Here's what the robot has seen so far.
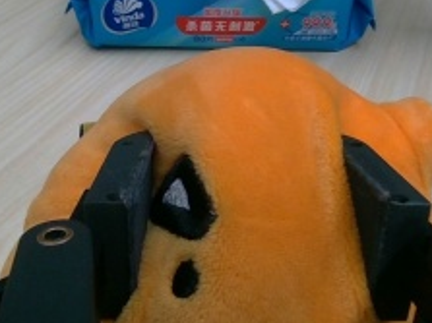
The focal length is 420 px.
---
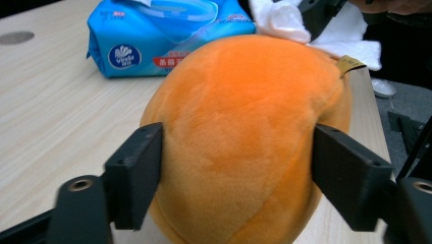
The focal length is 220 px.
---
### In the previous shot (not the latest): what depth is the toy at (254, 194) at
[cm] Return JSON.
{"value_cm": 8.6}

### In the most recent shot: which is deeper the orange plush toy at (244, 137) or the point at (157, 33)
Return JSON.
{"value": "point at (157, 33)"}

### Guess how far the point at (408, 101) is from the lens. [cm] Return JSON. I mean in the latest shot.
{"value_cm": 139.2}

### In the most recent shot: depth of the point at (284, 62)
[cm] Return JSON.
{"value_cm": 9.3}

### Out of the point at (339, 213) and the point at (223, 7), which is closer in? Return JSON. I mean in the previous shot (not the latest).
{"value": "point at (339, 213)"}

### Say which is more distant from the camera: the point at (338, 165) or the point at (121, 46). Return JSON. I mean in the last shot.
{"value": "point at (121, 46)"}

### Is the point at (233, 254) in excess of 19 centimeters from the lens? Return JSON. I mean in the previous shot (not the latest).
{"value": false}

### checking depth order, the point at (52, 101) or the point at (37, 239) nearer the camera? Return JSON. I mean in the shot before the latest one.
{"value": "point at (37, 239)"}

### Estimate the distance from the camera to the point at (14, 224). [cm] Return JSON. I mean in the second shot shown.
{"value_cm": 14.8}

